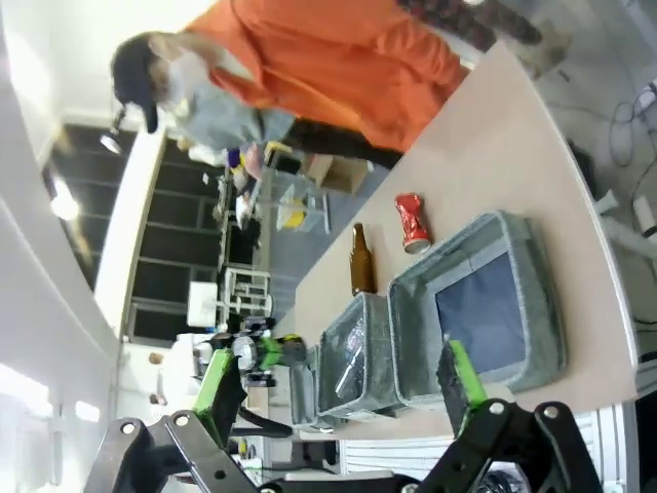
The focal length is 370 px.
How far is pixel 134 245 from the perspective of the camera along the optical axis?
214.55 inches

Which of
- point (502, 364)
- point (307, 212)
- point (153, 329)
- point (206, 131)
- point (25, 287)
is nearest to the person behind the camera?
point (502, 364)

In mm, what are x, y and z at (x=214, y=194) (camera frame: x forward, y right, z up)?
(6527, -2095, 1064)

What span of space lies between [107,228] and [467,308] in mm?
6141

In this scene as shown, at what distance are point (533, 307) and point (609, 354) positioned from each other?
0.113m

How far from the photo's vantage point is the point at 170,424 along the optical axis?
0.092 meters

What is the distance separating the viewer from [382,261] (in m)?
0.869

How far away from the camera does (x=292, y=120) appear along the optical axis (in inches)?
61.14

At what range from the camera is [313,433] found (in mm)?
1110

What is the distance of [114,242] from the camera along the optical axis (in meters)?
5.322

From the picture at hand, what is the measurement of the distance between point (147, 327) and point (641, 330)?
5.984 m

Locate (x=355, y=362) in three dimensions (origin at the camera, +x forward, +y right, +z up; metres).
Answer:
(0.899, 0.067, -0.271)

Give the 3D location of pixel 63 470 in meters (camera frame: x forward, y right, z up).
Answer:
(2.362, -2.454, -2.011)

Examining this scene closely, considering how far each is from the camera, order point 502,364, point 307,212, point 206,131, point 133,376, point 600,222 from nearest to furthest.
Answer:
point 600,222, point 502,364, point 206,131, point 307,212, point 133,376

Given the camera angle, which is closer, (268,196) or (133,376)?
(268,196)

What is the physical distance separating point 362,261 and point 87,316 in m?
3.931

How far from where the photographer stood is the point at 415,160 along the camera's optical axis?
77.9cm

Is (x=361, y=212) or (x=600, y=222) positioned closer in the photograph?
(x=600, y=222)

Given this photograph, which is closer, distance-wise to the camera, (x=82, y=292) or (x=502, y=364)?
(x=502, y=364)

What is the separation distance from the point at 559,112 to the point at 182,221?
6.047 m

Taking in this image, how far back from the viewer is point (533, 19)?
1.323 m

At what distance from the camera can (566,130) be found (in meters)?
1.202

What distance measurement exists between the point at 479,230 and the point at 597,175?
978mm
